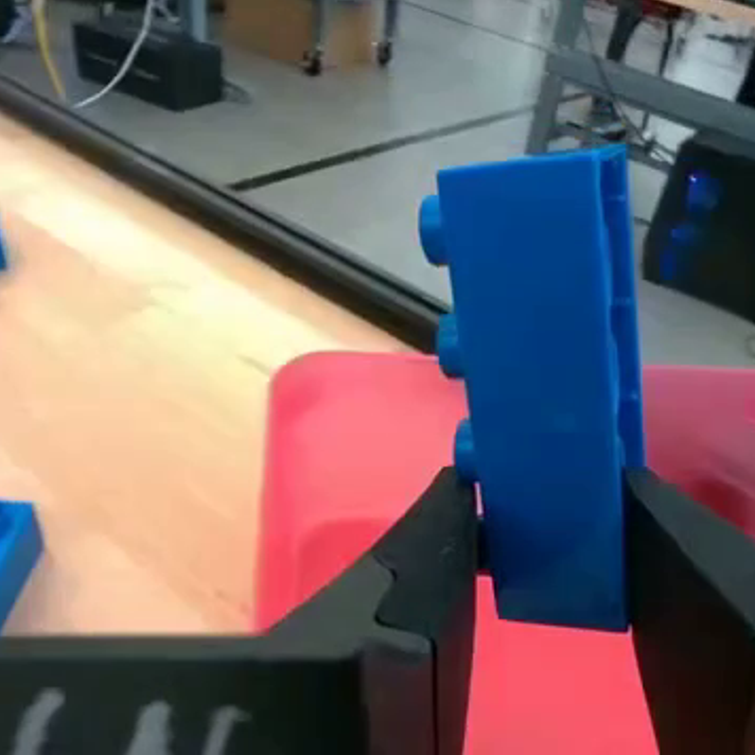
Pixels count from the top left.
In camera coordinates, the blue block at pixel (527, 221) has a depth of 3 in.
